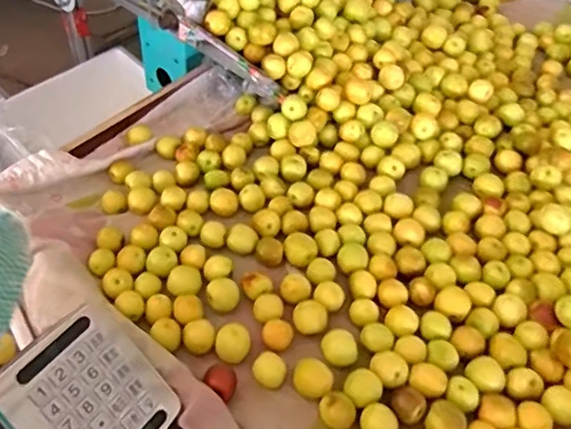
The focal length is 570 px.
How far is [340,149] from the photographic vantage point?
885mm

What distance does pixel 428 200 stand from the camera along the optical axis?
0.823m

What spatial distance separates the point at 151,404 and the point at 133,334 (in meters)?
0.085

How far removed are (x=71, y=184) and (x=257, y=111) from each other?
1.048 feet

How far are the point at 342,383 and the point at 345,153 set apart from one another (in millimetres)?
352

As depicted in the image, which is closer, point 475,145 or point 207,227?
point 207,227

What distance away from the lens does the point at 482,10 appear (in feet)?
3.848

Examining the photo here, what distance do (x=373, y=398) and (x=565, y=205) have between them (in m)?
0.408

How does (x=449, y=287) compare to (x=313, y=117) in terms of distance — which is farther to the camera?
(x=313, y=117)

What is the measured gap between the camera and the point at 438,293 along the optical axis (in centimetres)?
72.4

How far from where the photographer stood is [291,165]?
2.768 ft

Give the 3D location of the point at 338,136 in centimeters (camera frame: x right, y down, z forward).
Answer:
(8.1, -12.3, 88.8)

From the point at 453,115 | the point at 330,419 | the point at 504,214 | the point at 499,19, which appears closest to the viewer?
the point at 330,419

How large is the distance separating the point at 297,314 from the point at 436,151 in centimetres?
36.3

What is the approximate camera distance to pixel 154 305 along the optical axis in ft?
2.234

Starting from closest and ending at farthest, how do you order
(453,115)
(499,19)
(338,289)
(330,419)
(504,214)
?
(330,419) < (338,289) < (504,214) < (453,115) < (499,19)

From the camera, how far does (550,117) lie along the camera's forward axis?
959mm

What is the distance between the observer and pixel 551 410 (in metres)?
0.639

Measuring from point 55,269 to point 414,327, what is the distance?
431 mm

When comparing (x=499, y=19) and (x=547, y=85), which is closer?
(x=547, y=85)

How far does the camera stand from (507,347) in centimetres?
68.6

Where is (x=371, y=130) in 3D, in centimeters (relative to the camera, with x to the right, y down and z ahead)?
(12.9, -13.1, 88.1)

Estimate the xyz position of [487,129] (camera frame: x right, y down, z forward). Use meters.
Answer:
(0.309, -0.134, 0.909)
